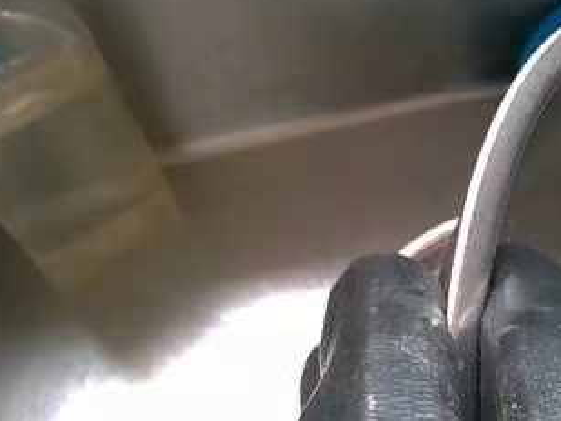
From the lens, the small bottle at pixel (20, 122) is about 12.0 in away.
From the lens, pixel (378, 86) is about 15.5 in away.
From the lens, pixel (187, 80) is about 14.9 in away.
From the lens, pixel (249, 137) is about 16.1 in away.
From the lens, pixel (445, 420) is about 2.4 in away.
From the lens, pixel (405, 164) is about 14.9 in away.
